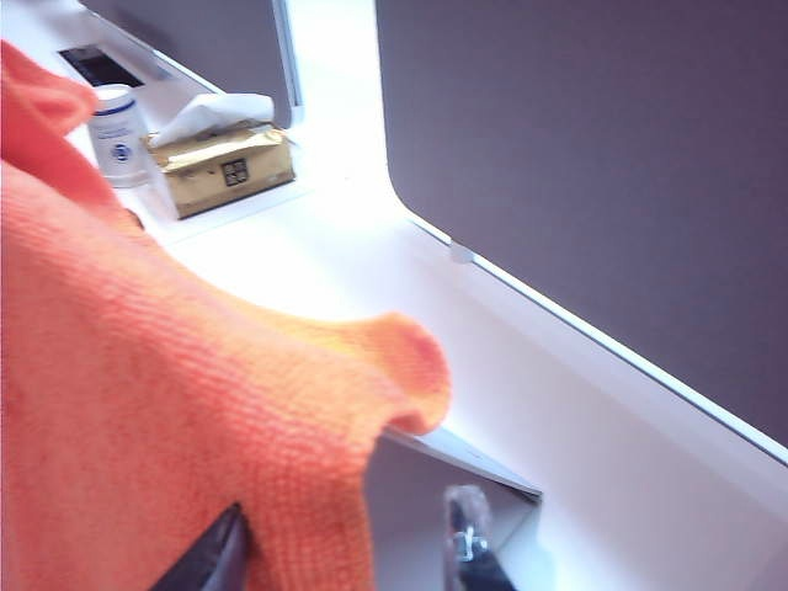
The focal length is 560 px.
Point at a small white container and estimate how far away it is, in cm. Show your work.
Location: (118, 136)
Opposite edges: (112, 85), (123, 188)
Size in the image = sqrt((123 - 112)**2 + (188 - 85)**2) = 104 px
True size ~ 11.0 cm
Depth = focal length * true size / size in the image = 560 * 11.0 / 104 = 59.2 cm
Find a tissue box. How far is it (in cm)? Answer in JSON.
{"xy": [223, 168], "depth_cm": 57.2}
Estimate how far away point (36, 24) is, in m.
1.340
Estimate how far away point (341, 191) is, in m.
0.607
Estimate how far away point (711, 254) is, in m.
0.292
